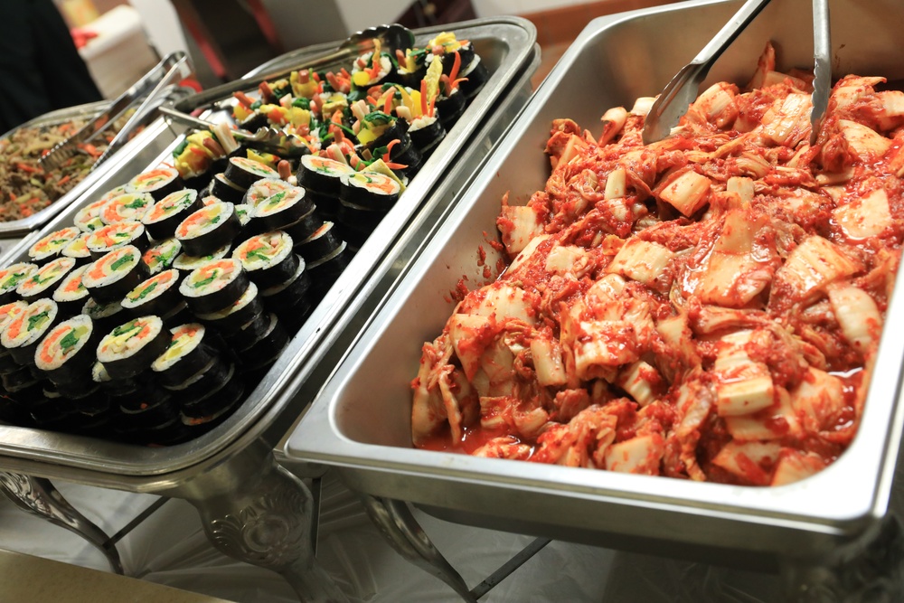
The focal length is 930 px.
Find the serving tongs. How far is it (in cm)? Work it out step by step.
Pixel: (331, 58)
Edges: (166, 112), (409, 29)
Size in the image = sqrt((409 - 166)^2 + (112 - 29)^2) = 257 px
Actual size ≈ 22.8 cm
Distance from the camera = focal length * actual size / size in the image = 930 * 22.8 / 257 = 82.5 cm
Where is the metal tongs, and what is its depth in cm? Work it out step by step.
Pixel: (112, 111)
Edges: (43, 167), (184, 53)
Size in the image = sqrt((184 - 43)^2 + (167 - 53)^2) = 181 px
Actual size ≈ 18.6 cm
Distance from the camera = focal length * actual size / size in the image = 930 * 18.6 / 181 = 95.6 cm
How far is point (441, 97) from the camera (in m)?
0.721
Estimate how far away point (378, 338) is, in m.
0.543
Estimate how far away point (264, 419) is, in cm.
54.4
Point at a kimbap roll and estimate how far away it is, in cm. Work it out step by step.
Pixel: (133, 346)
Edges: (104, 365), (163, 327)
Size in the image = sqrt((163 - 104)^2 + (365 - 327)^2) = 70 px
Actual size ≈ 4.3 cm
Distance from the camera = focal length * actual size / size in the image = 930 * 4.3 / 70 = 57.1 cm
